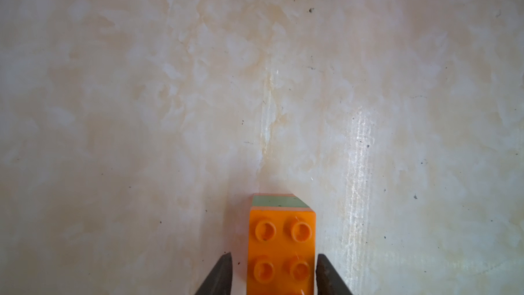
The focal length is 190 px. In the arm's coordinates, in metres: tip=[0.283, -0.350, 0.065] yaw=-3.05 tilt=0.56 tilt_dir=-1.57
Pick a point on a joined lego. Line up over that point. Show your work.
Joined lego: pixel (281, 268)
Spot straight below the gripper: (274, 262)
Error right in the picture ≈ 0.002 m
Error up in the picture ≈ 0.001 m
Picture right, in the arm's axes = (cos(yaw), sin(yaw)) = (cos(-3.05), sin(-3.05)) = (-0.996, -0.091)
Picture up, in the arm's axes = (-sin(yaw), cos(yaw)) = (0.091, -0.996)
Move = error right × picture right + error up × picture up = 0.002 × (-0.996, -0.091) + 0.001 × (0.091, -0.996) = (-0.002, -0.001) m
Target = tip + move = (0.283, -0.350) + (-0.002, -0.001) = (0.281, -0.351) m
Length of the move = √((-0.002)² + (-0.001)²) = 0.002 m
Lined up already (within 0.02 m)? 0.002 < 0.02, so yes
